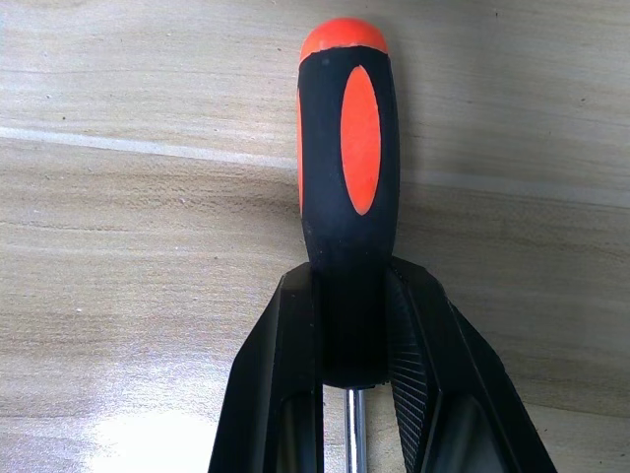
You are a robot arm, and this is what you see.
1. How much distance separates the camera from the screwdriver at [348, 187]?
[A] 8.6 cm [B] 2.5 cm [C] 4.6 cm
[A]
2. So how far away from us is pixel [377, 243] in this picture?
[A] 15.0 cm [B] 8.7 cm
[B]
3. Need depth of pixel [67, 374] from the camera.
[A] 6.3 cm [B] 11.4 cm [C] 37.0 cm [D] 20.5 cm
[B]
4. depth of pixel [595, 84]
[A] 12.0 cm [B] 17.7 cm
[A]
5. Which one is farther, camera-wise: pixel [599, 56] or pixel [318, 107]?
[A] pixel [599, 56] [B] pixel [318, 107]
[A]
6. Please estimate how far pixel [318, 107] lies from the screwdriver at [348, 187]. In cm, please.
2.0 cm
